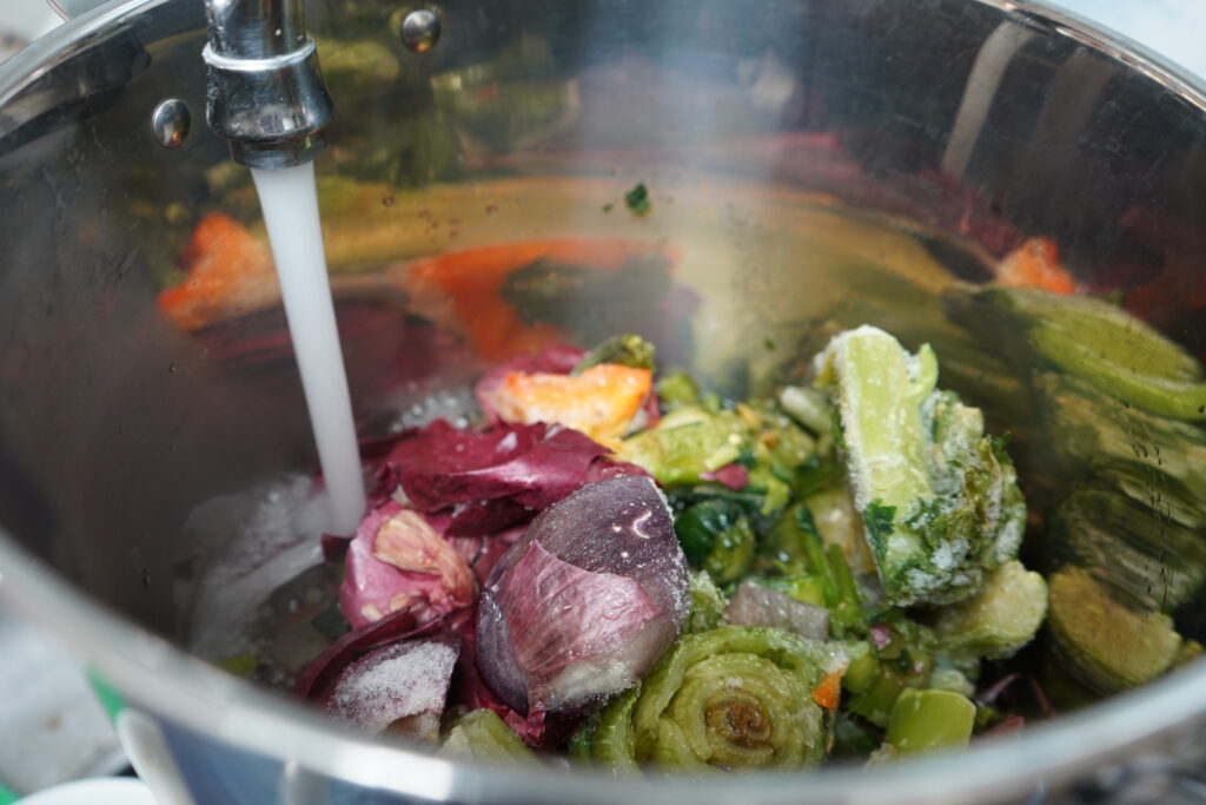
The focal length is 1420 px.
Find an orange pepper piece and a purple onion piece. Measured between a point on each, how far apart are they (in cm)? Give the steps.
Orange pepper piece: at (575, 400), depth ≈ 49.1 cm
Purple onion piece: at (583, 599), depth ≈ 37.6 cm
Gap in the image plane ≈ 5.3 cm
Depth gap = 49.1 - 37.6 = 11.5 cm
Distance = √(gap in the image plane² + depth gap²) = √(5.3² + 11.5²) = 12.7 cm
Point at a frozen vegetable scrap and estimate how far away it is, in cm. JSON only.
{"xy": [920, 470], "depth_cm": 44.0}
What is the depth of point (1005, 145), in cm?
44.8
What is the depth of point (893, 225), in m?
0.482
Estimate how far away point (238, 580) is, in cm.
47.7
